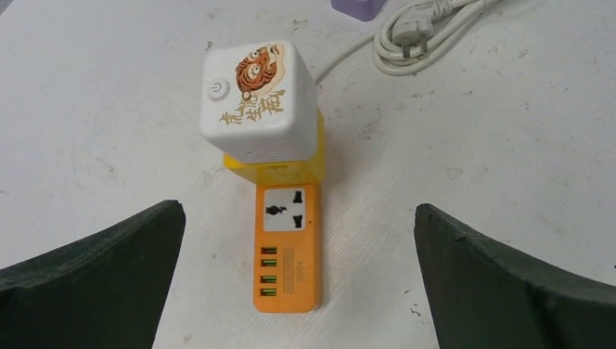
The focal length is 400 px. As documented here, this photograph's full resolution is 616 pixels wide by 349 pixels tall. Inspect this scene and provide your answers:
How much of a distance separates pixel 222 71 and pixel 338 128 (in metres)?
0.157

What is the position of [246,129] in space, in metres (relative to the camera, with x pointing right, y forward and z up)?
(-0.033, 0.213, 0.024)

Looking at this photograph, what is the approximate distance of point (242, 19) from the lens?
0.414m

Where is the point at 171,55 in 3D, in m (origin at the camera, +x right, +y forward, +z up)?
(-0.145, 0.423, 0.127)

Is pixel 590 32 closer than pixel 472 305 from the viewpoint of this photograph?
No

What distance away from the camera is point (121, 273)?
10.3 cm

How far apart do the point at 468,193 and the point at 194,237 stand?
0.787 feet

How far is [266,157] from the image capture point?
24.7cm

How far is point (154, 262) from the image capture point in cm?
12.3

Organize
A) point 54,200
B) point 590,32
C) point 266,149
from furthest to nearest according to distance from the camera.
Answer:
point 54,200
point 590,32
point 266,149

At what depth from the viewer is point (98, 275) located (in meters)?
0.091

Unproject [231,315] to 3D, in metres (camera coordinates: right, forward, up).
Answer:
(-0.065, 0.342, -0.118)

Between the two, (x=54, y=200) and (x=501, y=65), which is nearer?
(x=501, y=65)

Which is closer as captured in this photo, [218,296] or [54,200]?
[218,296]

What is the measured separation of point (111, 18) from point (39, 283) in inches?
18.33

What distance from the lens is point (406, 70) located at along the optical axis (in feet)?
1.158

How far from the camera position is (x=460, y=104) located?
13.42 inches

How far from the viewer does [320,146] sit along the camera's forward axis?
29.6cm

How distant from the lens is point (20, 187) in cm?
42.4

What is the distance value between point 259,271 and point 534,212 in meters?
0.218

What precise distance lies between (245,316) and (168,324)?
71 mm

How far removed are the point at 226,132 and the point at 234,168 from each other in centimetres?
6.5

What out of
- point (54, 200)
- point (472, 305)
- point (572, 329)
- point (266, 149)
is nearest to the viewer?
point (572, 329)
